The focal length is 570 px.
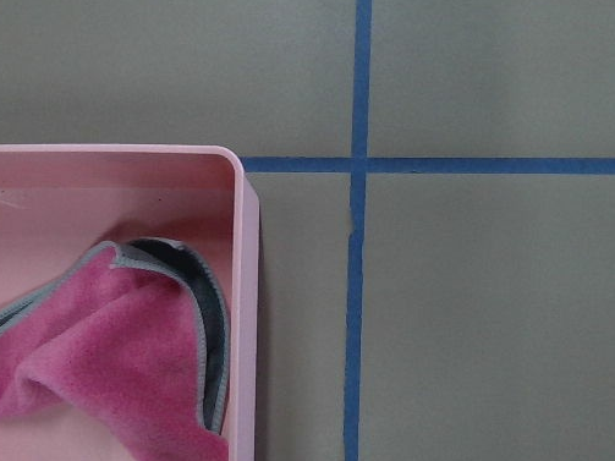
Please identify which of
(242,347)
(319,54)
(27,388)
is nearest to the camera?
(242,347)

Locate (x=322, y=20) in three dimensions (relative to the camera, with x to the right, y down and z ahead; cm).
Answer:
(1.0, -14.1, 38.1)

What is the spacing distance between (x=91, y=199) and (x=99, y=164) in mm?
82

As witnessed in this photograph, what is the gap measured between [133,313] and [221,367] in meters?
0.068

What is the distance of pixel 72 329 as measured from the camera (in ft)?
1.132

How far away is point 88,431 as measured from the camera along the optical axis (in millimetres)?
385

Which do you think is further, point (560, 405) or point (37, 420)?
point (37, 420)

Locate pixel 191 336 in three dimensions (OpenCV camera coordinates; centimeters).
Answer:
(-7.6, 7.0, 36.7)

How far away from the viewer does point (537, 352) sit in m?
0.365

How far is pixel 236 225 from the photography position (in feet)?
0.917

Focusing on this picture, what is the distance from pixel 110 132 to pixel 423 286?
0.239 metres

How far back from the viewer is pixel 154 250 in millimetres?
363

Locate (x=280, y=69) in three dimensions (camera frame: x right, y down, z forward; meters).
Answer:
(-0.018, -0.109, 0.382)

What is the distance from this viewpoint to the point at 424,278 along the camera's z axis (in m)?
0.372

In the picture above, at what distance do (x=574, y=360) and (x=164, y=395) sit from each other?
261 millimetres

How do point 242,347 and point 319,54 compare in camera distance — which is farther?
point 319,54

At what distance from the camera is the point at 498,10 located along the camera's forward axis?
0.373 meters

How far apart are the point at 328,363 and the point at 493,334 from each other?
0.353ft

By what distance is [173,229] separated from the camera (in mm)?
385

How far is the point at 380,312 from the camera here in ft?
1.224

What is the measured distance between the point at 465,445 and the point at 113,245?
26.0cm

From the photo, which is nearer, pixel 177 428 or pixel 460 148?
pixel 177 428

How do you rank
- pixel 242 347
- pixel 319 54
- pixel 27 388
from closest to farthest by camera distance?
pixel 242 347, pixel 27 388, pixel 319 54
